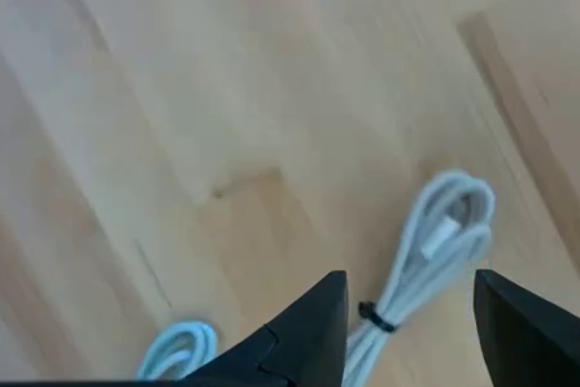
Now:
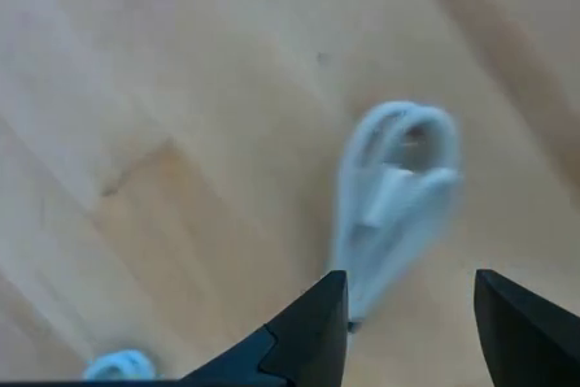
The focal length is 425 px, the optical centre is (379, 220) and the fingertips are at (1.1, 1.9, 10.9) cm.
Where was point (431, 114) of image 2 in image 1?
[479, 186]
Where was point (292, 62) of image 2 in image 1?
[383, 129]
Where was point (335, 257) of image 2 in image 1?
[393, 276]
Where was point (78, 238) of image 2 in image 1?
[183, 225]
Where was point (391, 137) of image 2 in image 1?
[450, 197]
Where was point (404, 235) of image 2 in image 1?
[445, 269]
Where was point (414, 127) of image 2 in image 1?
[467, 193]
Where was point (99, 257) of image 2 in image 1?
[196, 243]
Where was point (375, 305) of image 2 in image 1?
[411, 316]
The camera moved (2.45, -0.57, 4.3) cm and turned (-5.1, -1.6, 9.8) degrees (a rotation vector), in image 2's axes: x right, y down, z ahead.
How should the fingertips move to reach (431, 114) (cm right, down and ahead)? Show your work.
In image 1: (479, 186)
Lens distortion: small
With the camera's turn undone = (479, 186) rotated by (5.1, 1.6, -9.8) degrees = (482, 129)
Shift in x = 482 - 431 = 51 px
Pixels from centre = 482 - 379 = 103 px
Depth = (focal length * move right - pixels from centre * move ahead) / shift = (425 * 2.45 - 103 * 4.3) / 51 = (1041.25 - 442.9) / 51 = 598.35 / 51 = 11.7 cm
Right of the camera = (x - centre x) * depth / focal length = (431 - 379) * 11.7 / 425 = 1.4 cm
Down from the camera = (y - centre y) * depth / focal length = (114 - 220) * 11.7 / 425 = -2.9 cm
Offset = (right, down, depth) - fingertips = (1.4, -2.9, 11.7) - (1.1, 1.9, 10.9) = (0.3, -4.8, 0.8) cm
Between the fingers? no
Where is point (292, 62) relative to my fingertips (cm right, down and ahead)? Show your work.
In image 1: (383, 129)
Lens distortion: small
With the camera's turn undone = (383, 129) rotated by (5.1, 1.6, -9.8) degrees = (376, 88)
Shift in x = 376 - 292 = 84 px
Pixels from centre = 376 - 379 = -3 px
Depth = (focal length * move right - pixels from centre * move ahead) / shift = (425 * 2.45 - (-3) * 4.3) / 84 = (1041.25 - (-12.9)) / 84 = 1054.15 / 84 = 12.5 cm
Right of the camera = (x - centre x) * depth / focal length = (292 - 379) * 12.5 / 425 = -2.6 cm
Down from the camera = (y - centre y) * depth / focal length = (62 - 220) * 12.5 / 425 = -4.6 cm
Offset = (right, down, depth) - fingertips = (-2.6, -4.6, 12.5) - (1.1, 1.9, 10.9) = (-3.7, -6.5, 1.6) cm
Between the fingers? no
